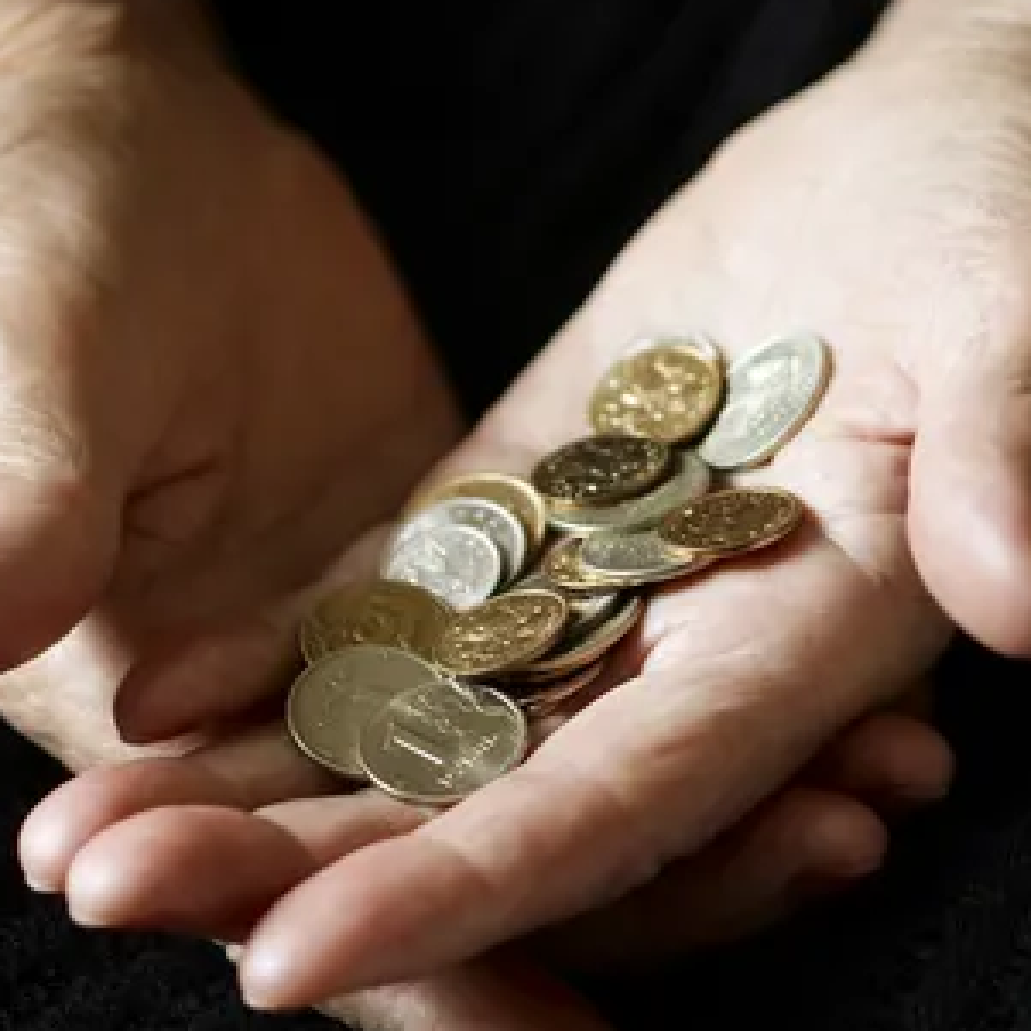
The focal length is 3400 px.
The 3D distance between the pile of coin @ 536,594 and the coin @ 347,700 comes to 3 cm.
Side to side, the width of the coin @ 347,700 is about 2 cm.
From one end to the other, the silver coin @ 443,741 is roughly 2 cm.
